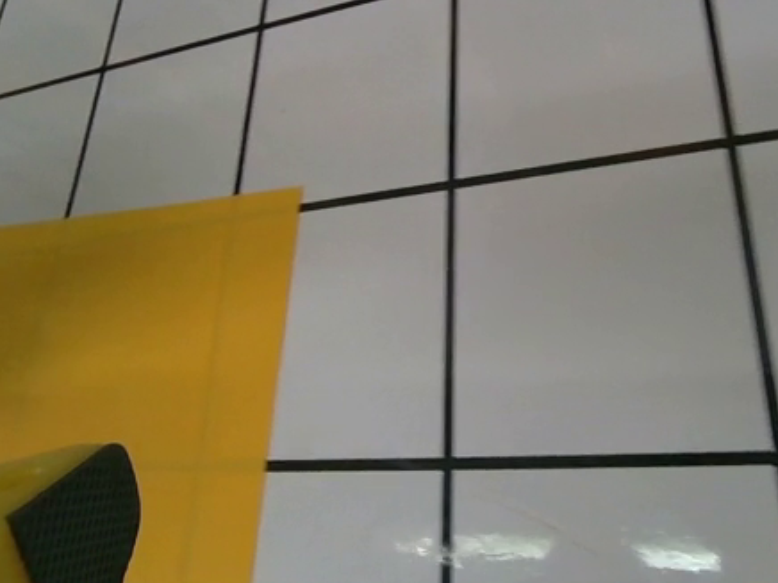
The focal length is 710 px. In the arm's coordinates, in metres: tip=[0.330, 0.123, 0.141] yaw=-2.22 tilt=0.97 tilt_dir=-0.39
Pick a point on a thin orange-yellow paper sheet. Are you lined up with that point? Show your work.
Thin orange-yellow paper sheet: pixel (118, 327)
Where the gripper would land if lowered vertically: (630, 522)
Gap right in the picture ~ -0.205 m
Gap up in the picture ~ 0.084 m
Picture right, in the arm's axes = (cos(yaw), sin(yaw)) = (cos(-2.22), sin(-2.22)) = (-0.605, -0.797)
Picture up, in the arm's axes = (-sin(yaw), cos(yaw)) = (0.797, -0.605)
Move = gap right * picture right + gap up * picture up = -0.205 * (-0.605, -0.797) + 0.084 * (0.797, -0.605) = (0.191, 0.113) m
Target = tip + move = (0.330, 0.123) + (0.191, 0.113) = (0.521, 0.236) m
Length of the move = sqrt(0.191**2 + 0.113**2) = 0.222 m
Lined up (within 0.02 m)? 0.222 >= 0.02, so no
